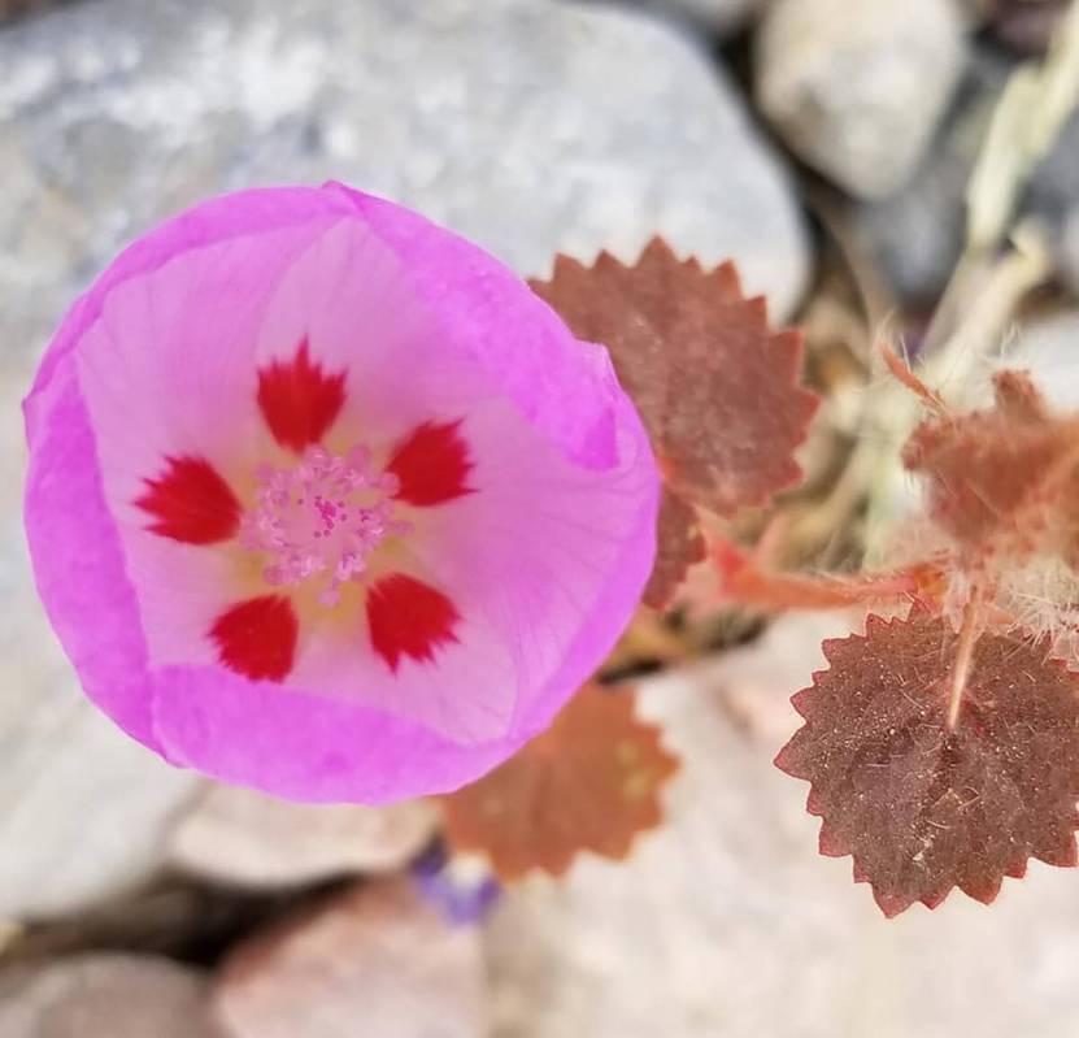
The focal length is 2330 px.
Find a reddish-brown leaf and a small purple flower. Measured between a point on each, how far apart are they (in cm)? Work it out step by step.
Reddish-brown leaf: pixel (692, 383), depth ≈ 10.4 cm
Small purple flower: pixel (331, 496), depth ≈ 10.4 cm
Difference across the image ≈ 1.7 cm
Depth difference = 10.4 - 10.4 = 0.0 cm
Distance = sqrt(difference across the image^2 + depth difference^2) = sqrt(1.7^2 + 0.0^2) = 1.7 cm
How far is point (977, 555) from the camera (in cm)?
8.6
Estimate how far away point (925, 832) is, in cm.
9.3
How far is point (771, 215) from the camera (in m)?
0.147
